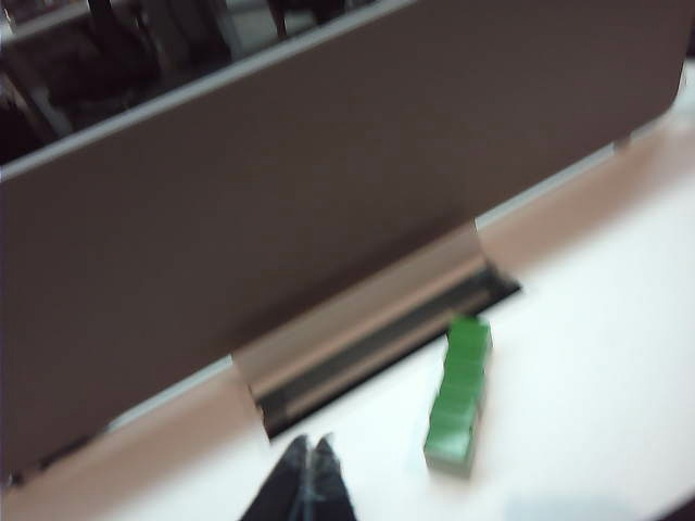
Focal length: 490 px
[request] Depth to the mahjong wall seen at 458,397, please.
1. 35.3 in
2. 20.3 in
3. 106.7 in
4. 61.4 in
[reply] 2
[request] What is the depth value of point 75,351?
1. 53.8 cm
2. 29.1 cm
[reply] 1
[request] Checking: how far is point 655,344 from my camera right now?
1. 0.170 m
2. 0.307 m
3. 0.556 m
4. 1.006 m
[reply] 3
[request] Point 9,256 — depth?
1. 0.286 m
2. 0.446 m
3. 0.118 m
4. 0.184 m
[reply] 2
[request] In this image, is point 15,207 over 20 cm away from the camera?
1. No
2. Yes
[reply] 2
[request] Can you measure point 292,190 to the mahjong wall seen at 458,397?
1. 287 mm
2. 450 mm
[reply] 1
